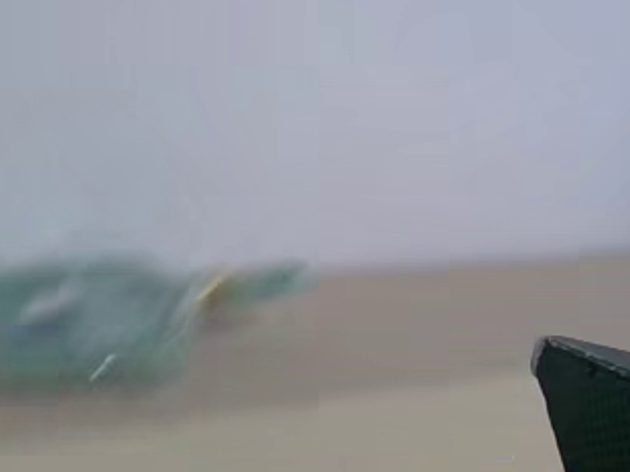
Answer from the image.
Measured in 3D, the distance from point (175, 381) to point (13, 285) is one hundred forty-one millimetres.
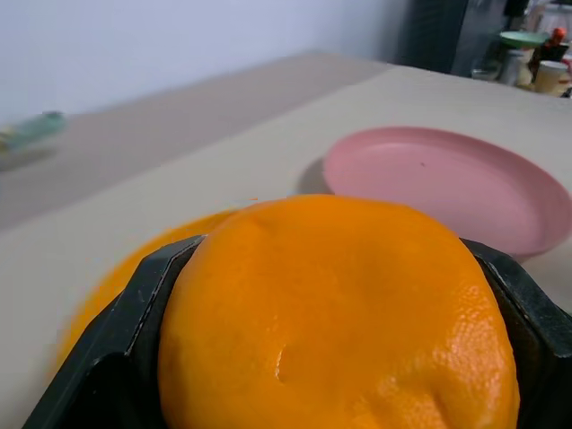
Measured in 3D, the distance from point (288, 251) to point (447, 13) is one thousand forty-four millimetres.
